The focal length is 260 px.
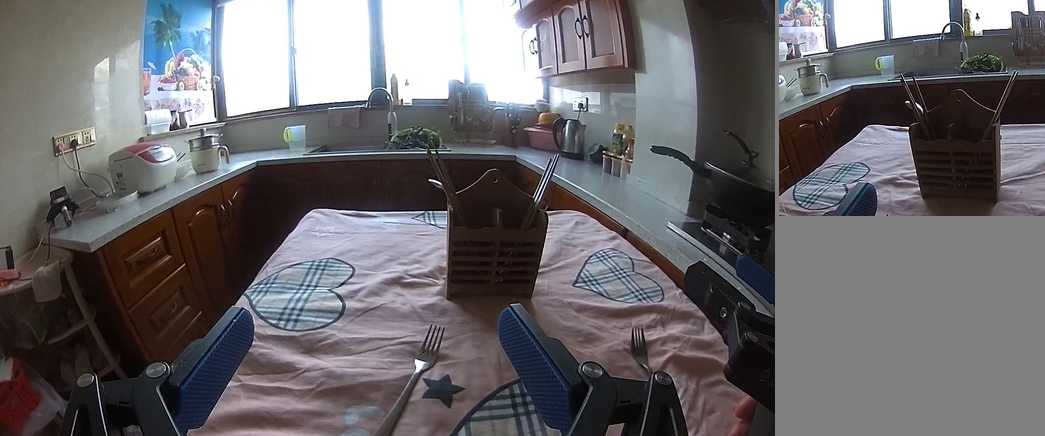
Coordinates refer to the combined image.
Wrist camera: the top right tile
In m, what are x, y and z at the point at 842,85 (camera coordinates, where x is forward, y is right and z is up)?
(1.861, -0.527, 0.163)

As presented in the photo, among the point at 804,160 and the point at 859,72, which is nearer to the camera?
the point at 804,160

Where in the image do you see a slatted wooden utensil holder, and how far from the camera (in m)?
(957, 163), 0.410 m

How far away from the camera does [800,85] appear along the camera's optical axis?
1.598 m

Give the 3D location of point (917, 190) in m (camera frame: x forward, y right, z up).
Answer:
(0.476, 0.005, -0.157)

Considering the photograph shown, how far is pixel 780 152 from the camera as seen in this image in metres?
1.167

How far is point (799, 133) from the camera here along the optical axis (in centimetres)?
131.4

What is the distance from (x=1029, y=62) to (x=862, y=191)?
72.17 inches

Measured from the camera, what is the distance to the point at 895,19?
235.2 centimetres

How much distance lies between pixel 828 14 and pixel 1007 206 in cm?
263.9

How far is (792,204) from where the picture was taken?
45.8 cm

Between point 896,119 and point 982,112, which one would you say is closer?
point 982,112

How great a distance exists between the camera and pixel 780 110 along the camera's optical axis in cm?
123.6

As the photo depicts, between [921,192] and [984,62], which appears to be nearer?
[921,192]

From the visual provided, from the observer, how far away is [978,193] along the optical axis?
0.409 meters

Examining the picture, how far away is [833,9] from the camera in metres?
2.532

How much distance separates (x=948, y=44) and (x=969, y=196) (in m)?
1.728

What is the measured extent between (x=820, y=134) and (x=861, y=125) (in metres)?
0.398
